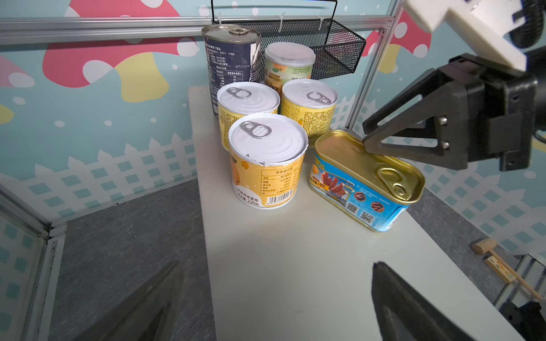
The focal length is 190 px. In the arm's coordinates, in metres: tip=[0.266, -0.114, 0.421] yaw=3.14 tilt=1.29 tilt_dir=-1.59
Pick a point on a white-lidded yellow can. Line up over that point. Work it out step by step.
White-lidded yellow can: pixel (310, 97)
Where the gripper would land: (268, 310)
Error right in the image ≈ 0.047 m
Error up in the image ≈ 0.201 m
Image right, in the arm's axes = (cos(yaw), sin(yaw)) = (cos(3.14), sin(3.14)) = (-1.000, 0.002)
Image up, in the arm's axes = (-sin(yaw), cos(yaw)) = (-0.002, -1.000)
Move = error right × image right + error up × image up = 0.047 × (-1.000, 0.002) + 0.201 × (-0.002, -1.000) = (-0.047, -0.201) m
Goal = tip + move = (0.266, -0.114) + (-0.047, -0.201) = (0.219, -0.315) m
Distance to move = √((-0.047)² + (-0.201)²) = 0.206 m
Lined up before moving (within 0.02 m)? 0.206 ≥ 0.02, so no
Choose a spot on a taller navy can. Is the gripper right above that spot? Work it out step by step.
Taller navy can: pixel (232, 41)
Where the gripper would land: (268, 310)
Error right in the image ≈ -0.052 m
Error up in the image ≈ 0.220 m
Image right, in the arm's axes = (cos(yaw), sin(yaw)) = (cos(3.14), sin(3.14)) = (-1.000, 0.002)
Image up, in the arm's axes = (-sin(yaw), cos(yaw)) = (-0.002, -1.000)
Move = error right × image right + error up × image up = -0.052 × (-1.000, 0.002) + 0.220 × (-0.002, -1.000) = (0.052, -0.220) m
Goal = tip + move = (0.266, -0.114) + (0.052, -0.220) = (0.318, -0.334) m
Distance to move = √(0.052² + (-0.220)²) = 0.226 m
Lined up (within 0.02 m)? 0.226 ≥ 0.02, so no
